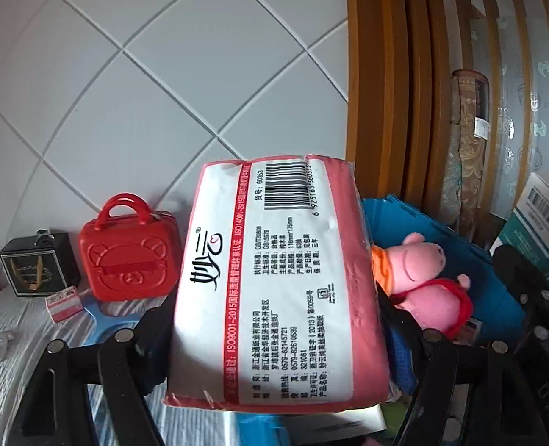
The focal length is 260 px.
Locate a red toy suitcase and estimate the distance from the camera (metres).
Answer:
[128,256], 0.591 metres

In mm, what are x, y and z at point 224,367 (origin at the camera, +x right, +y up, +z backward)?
(-16, -45, -72)

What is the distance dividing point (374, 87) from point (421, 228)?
0.51 m

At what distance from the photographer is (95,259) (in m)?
0.56

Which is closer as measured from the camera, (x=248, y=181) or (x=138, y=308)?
(x=248, y=181)

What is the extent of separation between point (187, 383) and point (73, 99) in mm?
836

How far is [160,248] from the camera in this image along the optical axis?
2.023 feet

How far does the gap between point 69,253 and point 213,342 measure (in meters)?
0.88

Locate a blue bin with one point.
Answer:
[501, 287]

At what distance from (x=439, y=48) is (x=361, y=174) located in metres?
0.66

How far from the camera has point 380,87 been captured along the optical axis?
2.397 feet

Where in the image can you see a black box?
(37, 266)

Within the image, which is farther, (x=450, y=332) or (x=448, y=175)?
(x=448, y=175)

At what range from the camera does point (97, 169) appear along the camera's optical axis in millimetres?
636

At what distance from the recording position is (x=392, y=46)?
65.2 cm

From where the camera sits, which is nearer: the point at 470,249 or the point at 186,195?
the point at 470,249

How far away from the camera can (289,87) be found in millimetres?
750

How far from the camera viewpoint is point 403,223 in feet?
1.82

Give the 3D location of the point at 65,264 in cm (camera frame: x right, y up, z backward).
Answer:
(-65.4, -13.7, -61.3)

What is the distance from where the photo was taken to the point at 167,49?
1.912 feet
